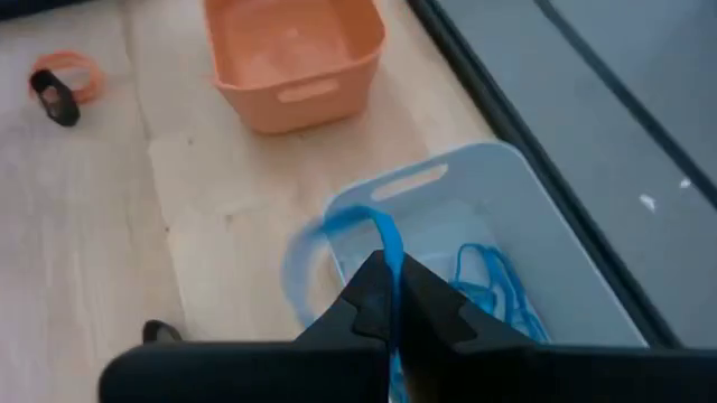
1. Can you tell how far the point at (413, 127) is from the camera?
0.339 metres
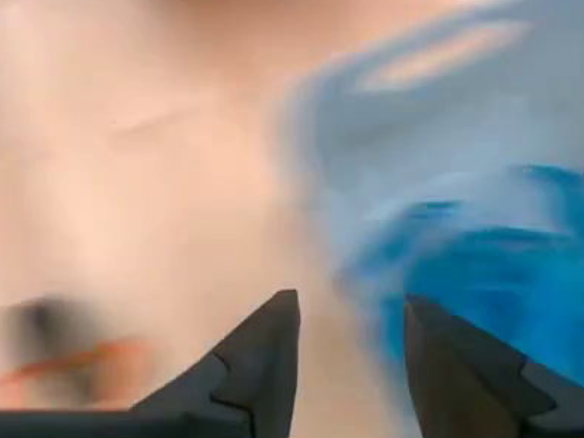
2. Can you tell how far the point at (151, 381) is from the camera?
0.226 metres
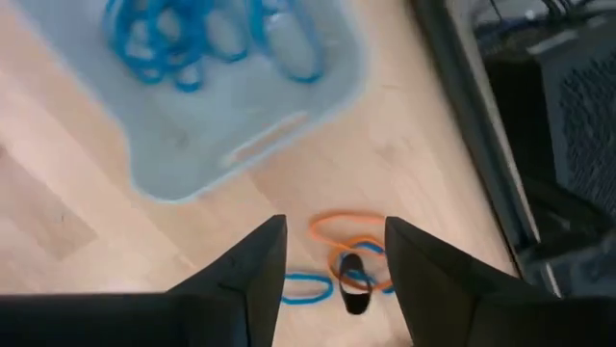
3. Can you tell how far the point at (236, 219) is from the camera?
0.265 metres
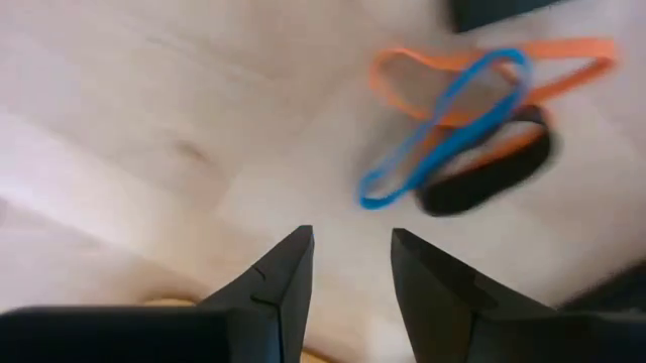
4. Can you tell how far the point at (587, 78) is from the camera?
0.123 metres
